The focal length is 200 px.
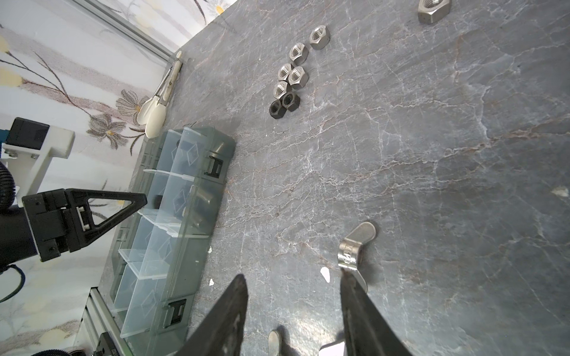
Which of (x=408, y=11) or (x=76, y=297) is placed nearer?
(x=408, y=11)

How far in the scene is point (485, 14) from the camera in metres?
0.161

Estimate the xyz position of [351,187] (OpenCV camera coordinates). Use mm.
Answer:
(57, 15, 193)

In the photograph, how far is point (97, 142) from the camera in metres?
0.595

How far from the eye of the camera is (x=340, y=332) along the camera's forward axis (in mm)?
72

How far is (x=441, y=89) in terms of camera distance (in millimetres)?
167

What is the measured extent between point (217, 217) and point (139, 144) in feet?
1.837

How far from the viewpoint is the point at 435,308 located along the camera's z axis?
0.137 metres

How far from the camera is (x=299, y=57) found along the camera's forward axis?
0.883 ft

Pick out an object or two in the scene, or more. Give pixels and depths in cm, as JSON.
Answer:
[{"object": "silver wing nut", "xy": [355, 246], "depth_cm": 16.5}]

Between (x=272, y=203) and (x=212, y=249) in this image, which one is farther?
(x=212, y=249)

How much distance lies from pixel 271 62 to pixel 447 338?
35.3 centimetres

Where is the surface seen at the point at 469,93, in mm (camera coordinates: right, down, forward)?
(137, -56, 155)

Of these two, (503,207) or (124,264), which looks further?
(124,264)

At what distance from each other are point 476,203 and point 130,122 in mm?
849

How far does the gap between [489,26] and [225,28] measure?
48.1 centimetres

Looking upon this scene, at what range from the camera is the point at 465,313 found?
0.128 metres

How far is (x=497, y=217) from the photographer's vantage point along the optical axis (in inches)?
5.11
